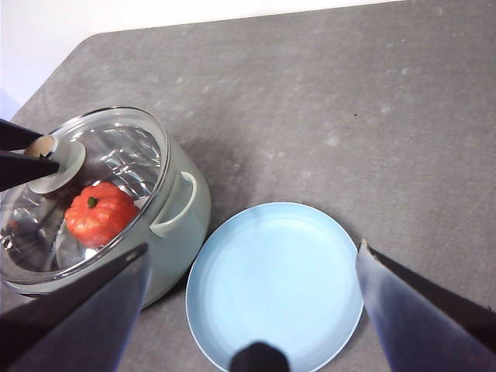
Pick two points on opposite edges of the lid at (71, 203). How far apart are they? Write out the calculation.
Physical size ≈ 23.5 cm
Edge pixels: (9, 280), (146, 113)
Size in pixels = sqrt((146 - 9)^2 + (280 - 113)^2) = 216 px
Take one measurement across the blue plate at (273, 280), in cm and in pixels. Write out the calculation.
Physical size ≈ 16.3 cm
Edge pixels: (274, 202), (274, 346)
Size in pixels = 346 - 202 = 144 px
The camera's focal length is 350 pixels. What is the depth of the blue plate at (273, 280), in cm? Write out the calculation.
Distance = focal length * physical size / size in pixels = 350 * 16.3 / 144 = 39.6 cm
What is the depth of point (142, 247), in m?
0.119
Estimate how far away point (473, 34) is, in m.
0.538
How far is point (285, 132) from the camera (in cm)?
53.9
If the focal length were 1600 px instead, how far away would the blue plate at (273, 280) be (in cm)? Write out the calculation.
Distance = focal length * physical size / size in pixels = 1600 * 16.3 / 144 = 181.1 cm
